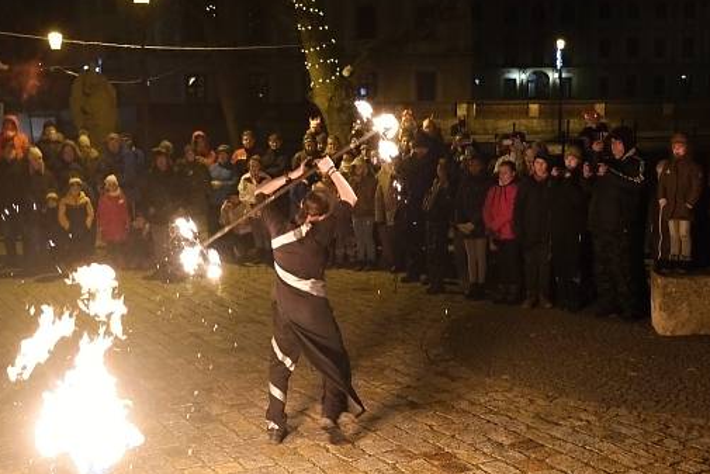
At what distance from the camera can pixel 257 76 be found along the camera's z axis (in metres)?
56.4

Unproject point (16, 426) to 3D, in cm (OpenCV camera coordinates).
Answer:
(-273, 153, 805)

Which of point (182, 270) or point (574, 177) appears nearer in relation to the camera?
point (574, 177)

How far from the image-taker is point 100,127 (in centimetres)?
1744

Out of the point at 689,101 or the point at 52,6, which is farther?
the point at 52,6

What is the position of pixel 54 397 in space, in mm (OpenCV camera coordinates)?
(-1649, 879, 5467)

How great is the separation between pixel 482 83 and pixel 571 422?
226ft

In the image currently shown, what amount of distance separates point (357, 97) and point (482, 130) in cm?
591

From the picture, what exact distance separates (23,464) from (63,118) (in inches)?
1494

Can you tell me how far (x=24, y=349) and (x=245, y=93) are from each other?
130ft

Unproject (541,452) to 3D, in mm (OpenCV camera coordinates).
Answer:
(1352, 1554, 7145)

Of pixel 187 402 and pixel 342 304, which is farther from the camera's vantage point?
pixel 342 304

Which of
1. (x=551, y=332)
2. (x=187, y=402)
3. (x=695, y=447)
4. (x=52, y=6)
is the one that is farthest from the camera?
(x=52, y=6)

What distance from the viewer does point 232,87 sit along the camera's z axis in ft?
142

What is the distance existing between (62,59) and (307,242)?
44778mm

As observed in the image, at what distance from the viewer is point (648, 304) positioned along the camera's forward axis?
38.5 ft

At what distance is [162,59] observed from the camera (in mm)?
54364

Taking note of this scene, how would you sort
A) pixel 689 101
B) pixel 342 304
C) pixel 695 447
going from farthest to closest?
pixel 689 101 → pixel 342 304 → pixel 695 447

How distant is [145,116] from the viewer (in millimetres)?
19064

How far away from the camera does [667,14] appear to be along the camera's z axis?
75135 millimetres

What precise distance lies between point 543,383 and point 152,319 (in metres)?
5.20

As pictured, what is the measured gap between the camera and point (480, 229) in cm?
1300

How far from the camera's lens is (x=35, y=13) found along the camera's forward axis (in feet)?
150
